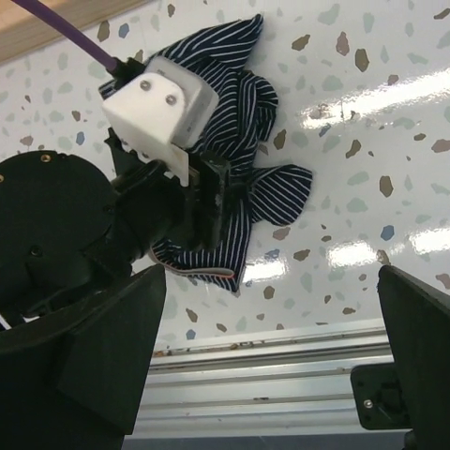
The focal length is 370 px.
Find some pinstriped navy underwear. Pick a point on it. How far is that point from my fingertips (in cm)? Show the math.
Where the fingertips would meet: at (271, 275), depth ≈ 14.9 cm
Pinstriped navy underwear: at (274, 196), depth ≈ 36.1 cm
Ahead = object depth - fingertip depth = 36.1 - 14.9 = 21.2 cm
Right of the fingertips ≈ 0.1 cm
Down from the fingertips ≈ -5.1 cm
Straight-line distance = sqrt(ahead^2 + right^2 + down^2) = sqrt(21.2^2 + 0.1^2 + (-5.1)^2) = 21.8 cm
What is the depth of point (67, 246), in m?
0.167
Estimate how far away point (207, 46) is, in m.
0.337
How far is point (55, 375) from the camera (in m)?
0.075
